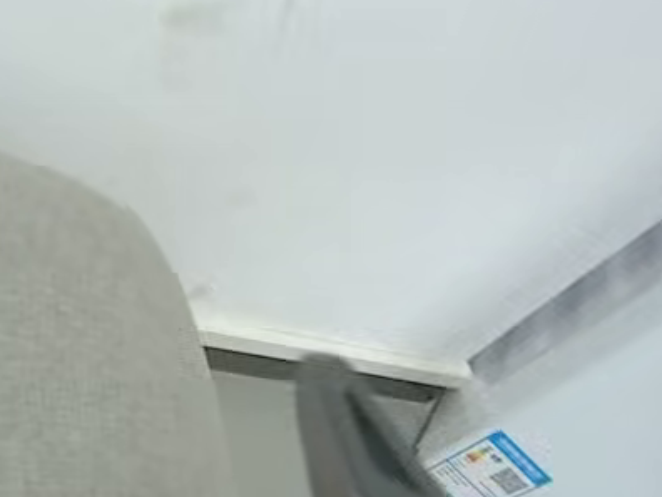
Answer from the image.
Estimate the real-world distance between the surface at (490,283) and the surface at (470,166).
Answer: approximately 18.8 centimeters
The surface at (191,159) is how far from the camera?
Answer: approximately 62.9 centimeters
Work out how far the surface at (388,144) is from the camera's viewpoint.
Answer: approximately 68.2 centimeters
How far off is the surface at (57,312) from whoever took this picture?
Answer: approximately 32.4 centimeters
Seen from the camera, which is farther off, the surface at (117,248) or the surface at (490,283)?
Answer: the surface at (490,283)
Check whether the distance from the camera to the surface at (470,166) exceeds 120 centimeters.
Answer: no
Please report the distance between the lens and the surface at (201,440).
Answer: approximately 33.5 centimeters
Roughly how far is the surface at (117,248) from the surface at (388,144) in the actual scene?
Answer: approximately 34.1 centimeters
